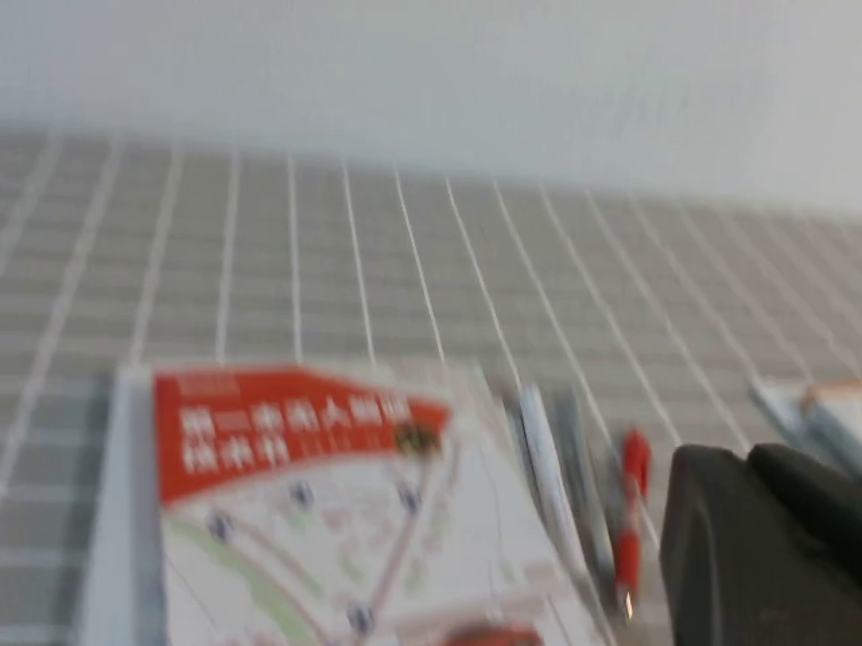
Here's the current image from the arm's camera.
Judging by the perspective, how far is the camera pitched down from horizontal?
35 deg.
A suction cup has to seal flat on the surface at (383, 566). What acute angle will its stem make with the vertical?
0 deg.
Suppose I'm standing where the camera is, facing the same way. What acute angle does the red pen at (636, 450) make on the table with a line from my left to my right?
75 deg.
